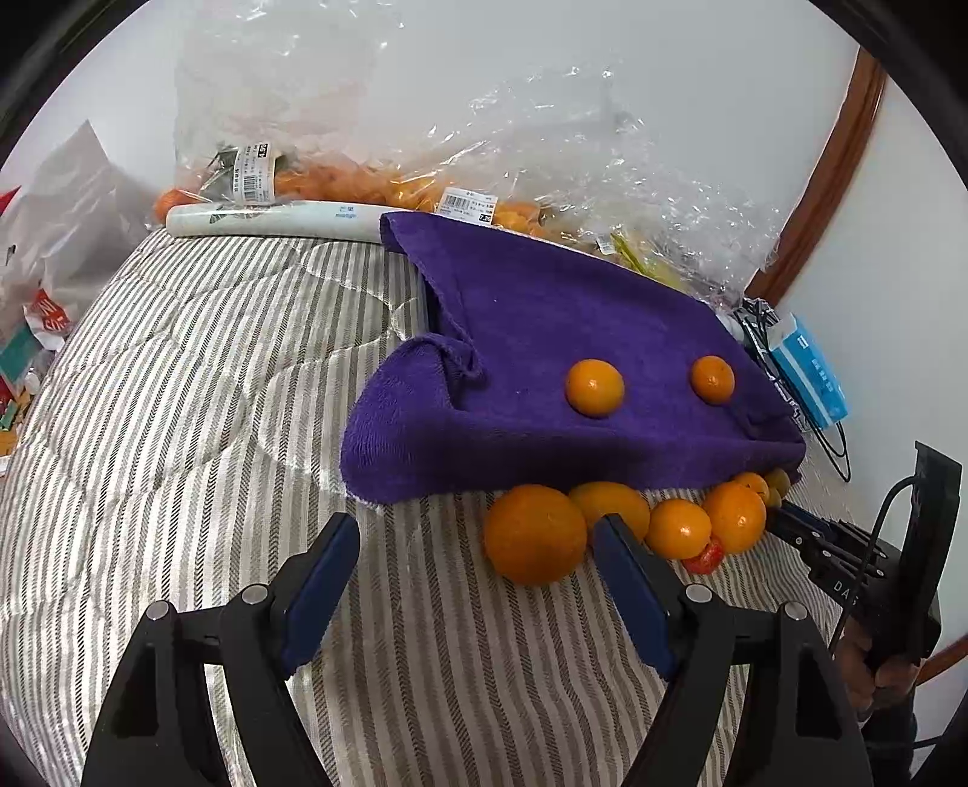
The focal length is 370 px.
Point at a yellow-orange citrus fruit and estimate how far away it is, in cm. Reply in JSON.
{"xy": [599, 498], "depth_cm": 15.5}
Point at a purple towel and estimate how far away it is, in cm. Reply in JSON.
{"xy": [485, 422], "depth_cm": 14.4}
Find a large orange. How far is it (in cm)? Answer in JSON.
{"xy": [536, 534], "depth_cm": 13.0}
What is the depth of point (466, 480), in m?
0.160
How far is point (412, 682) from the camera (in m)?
0.108
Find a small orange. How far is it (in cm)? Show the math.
Pixel: (593, 384)
Edges: (594, 359), (594, 417)
Span in pixels = 417 - 359 = 58 px
Actual span: about 3.3 cm
Depth = focal length * actual span / span in pixels = 370 * 3.3 / 58 = 21.1 cm
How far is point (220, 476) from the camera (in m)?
0.131
